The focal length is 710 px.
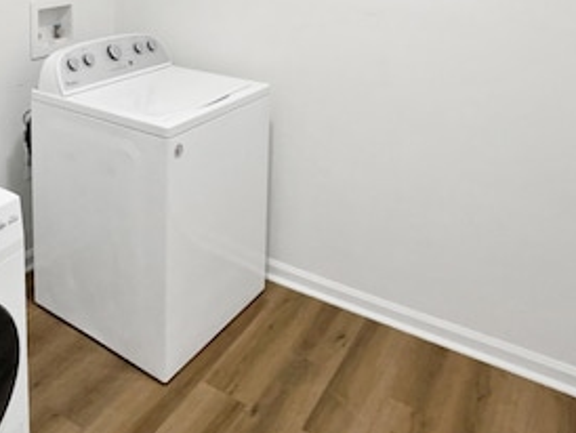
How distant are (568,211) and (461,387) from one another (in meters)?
0.59

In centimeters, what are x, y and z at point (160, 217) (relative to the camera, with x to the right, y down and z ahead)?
(-36, 0, 198)

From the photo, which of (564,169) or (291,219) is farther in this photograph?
(291,219)

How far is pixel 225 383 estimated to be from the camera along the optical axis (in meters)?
2.15

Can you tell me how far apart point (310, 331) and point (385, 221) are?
0.45 meters

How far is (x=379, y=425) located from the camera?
2.05 meters

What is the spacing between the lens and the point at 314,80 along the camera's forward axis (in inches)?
99.3

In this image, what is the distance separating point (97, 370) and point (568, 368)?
1418mm

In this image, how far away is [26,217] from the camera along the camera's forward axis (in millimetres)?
2688

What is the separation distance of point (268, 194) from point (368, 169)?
388 millimetres

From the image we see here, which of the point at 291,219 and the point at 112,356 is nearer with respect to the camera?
the point at 112,356

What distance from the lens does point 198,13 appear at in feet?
8.71

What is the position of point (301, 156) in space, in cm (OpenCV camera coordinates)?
(3, -21, 263)

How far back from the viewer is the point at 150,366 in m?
2.12

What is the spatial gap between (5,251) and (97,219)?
0.72 m

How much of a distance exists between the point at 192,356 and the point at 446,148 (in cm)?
102

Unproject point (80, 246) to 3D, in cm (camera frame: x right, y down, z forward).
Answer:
(-66, 10, 219)

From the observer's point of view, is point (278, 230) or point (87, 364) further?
point (278, 230)

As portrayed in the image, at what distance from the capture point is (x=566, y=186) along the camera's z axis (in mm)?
2217

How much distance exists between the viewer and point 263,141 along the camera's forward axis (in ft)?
8.19

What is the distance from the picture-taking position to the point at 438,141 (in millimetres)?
2375
